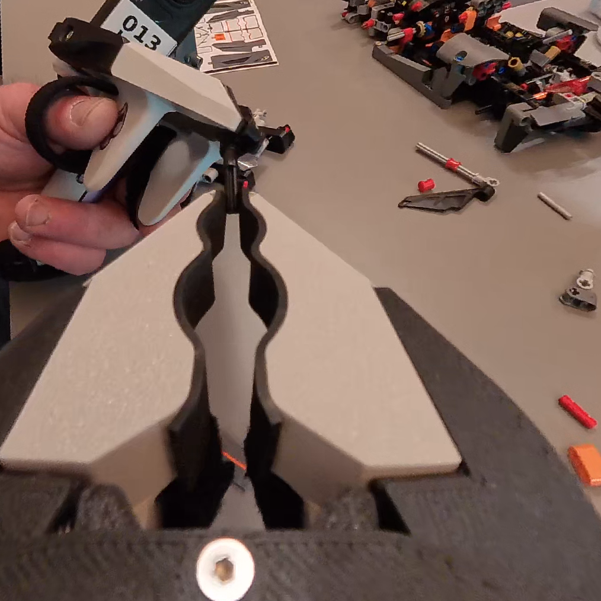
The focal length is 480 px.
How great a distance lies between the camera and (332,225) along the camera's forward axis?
30.5 centimetres

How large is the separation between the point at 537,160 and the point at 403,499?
33.9 centimetres

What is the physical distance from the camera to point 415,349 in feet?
0.284

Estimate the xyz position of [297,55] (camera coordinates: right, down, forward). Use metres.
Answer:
(-0.003, -0.234, 0.430)

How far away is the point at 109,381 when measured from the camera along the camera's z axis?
0.240ft

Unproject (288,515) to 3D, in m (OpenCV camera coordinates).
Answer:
(-0.007, 0.086, 0.209)

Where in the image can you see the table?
[370,262]

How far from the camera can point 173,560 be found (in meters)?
0.053

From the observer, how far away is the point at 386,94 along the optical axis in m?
0.391

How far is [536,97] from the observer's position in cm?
34.5

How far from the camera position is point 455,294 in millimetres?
278

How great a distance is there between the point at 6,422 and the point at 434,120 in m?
0.373

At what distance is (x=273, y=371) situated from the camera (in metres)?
0.079

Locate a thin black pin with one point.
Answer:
(230, 186)

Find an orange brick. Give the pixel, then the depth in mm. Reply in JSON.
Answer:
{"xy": [589, 464], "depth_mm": 222}

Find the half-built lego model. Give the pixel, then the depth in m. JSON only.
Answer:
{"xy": [505, 66], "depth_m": 0.363}

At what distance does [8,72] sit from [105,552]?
1.669 feet
